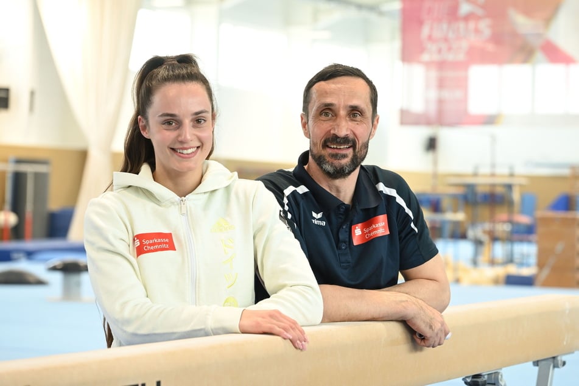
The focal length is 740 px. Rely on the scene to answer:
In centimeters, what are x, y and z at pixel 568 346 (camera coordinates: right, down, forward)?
(91, 50, 241)

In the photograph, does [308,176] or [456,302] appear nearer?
[308,176]

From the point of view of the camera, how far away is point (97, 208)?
1.68 metres

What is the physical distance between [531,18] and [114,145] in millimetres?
6457

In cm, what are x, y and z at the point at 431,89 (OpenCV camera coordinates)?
(138, -100, 711)

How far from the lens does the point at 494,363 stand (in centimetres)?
215

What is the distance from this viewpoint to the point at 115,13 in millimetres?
8461

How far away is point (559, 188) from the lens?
15.2m

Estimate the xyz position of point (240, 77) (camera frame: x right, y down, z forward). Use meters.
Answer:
(-0.83, -1.94, 12.30)

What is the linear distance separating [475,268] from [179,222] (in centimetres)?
723

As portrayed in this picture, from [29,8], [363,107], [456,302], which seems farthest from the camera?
[29,8]

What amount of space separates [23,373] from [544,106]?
6491 mm

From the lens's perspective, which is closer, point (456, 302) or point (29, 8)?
point (456, 302)

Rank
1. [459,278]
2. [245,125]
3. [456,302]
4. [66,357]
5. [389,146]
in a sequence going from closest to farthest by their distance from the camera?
[66,357]
[456,302]
[459,278]
[245,125]
[389,146]

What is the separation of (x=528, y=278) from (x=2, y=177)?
687cm

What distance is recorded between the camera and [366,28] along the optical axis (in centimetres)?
1465

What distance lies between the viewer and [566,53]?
272 inches

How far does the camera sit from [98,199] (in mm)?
1695

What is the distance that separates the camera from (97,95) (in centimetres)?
905

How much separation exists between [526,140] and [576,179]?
5.20 metres

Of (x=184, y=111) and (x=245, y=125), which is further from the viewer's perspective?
(x=245, y=125)

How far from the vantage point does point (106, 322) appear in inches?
71.4

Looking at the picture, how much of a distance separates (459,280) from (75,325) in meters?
4.49
